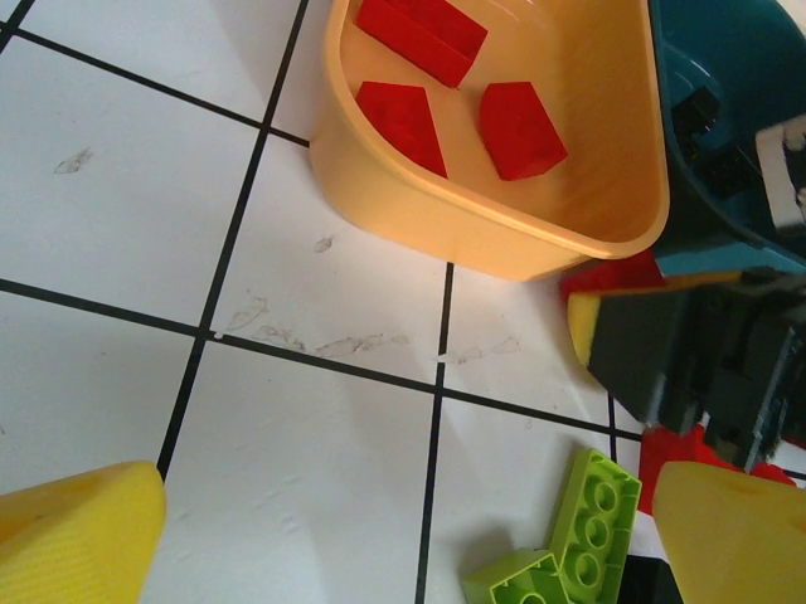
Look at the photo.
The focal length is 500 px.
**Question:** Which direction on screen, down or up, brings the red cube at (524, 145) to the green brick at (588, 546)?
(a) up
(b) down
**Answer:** b

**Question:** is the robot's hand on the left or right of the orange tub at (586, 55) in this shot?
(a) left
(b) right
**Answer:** a

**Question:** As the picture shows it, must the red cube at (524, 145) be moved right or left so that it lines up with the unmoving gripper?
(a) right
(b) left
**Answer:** b

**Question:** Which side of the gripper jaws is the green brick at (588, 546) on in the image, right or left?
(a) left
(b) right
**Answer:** b

